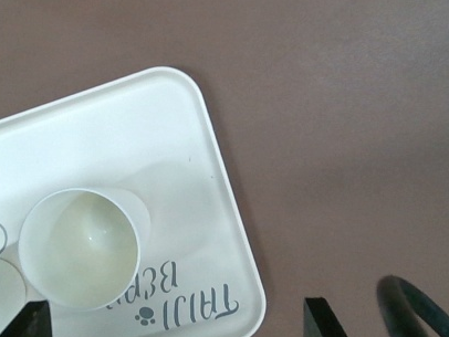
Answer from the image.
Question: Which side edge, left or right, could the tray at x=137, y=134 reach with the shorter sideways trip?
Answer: left

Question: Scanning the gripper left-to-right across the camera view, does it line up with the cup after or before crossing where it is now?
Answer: before

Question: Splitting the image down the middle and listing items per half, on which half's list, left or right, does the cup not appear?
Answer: right

